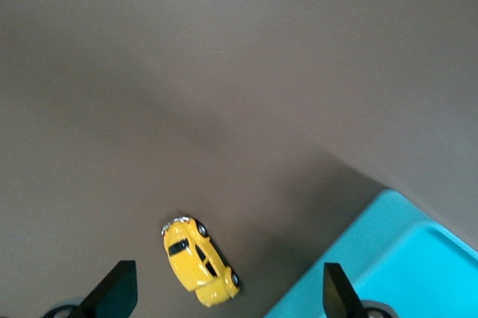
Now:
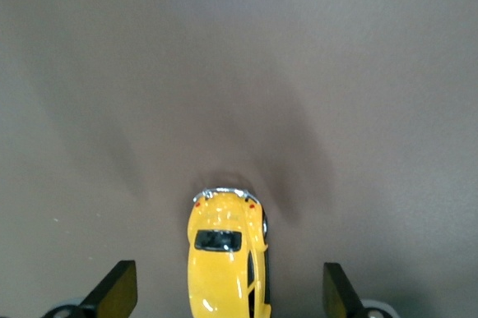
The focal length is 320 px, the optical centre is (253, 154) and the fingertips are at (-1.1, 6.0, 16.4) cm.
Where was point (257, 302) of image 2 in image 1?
[216, 267]
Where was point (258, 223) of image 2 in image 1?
[195, 230]
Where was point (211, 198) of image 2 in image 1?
[168, 228]
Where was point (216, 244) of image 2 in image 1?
[179, 249]
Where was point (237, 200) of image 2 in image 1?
[180, 224]
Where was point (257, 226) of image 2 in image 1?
[195, 231]
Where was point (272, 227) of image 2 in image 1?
[207, 226]
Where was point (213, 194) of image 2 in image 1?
[169, 226]
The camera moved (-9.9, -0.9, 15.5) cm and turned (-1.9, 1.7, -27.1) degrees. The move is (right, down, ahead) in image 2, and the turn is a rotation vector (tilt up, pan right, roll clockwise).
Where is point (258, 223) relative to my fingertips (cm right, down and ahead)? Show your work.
In image 1: (195, 230)
Lens distortion: small
With the camera's turn undone = (195, 230) rotated by (1.9, -1.7, 27.1) degrees = (160, 183)
Shift in x = 160 − 258 = -98 px
Pixels from centre = 160 − 253 = -93 px
Depth = (focal length × move right − pixels from centre × move ahead) ÷ shift = (320 × (-9.9) − (-93) × 15.5) ÷ (-98) = (-3168 − (-1441.5)) ÷ (-98) = -1726.5 ÷ (-98) = 17.6 cm
Right of the camera = (x − centre x) × depth ÷ focal length = (258 − 253) × 17.6 ÷ 320 = 0.3 cm
Down from the camera = (y − centre y) × depth ÷ focal length = (223 − 154) × 17.6 ÷ 320 = 3.8 cm
From the fingertips = (right, down, depth) − fingertips = (0.3, 3.8, 17.6) − (-1.1, 6.0, 16.4) = (1.4, -2.2, 1.2) cm
Would the fingertips close on that exact spot? no
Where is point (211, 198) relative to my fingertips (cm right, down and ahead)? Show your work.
In image 1: (168, 228)
Lens distortion: small
With the camera's turn undone = (168, 228) rotated by (1.9, -1.7, 27.1) degrees = (136, 169)
Shift in x = 136 − 211 = -75 px
Pixels from centre = 136 − 253 = -117 px
Depth = (focal length × move right − pixels from centre × move ahead) ÷ shift = (320 × (-9.9) − (-117) × 15.5) ÷ (-75) = (-3168 − (-1813.5)) ÷ (-75) = -1354.5 ÷ (-75) = 18.1 cm
Right of the camera = (x − centre x) × depth ÷ focal length = (211 − 253) × 18.1 ÷ 320 = -2.4 cm
Down from the camera = (y − centre y) × depth ÷ focal length = (198 − 154) × 18.1 ÷ 320 = 2.5 cm
From the fingertips = (right, down, depth) − fingertips = (-2.4, 2.5, 18.1) − (-1.1, 6.0, 16.4) = (-1.3, -3.5, 1.7) cm
Would the fingertips close on that exact spot? no
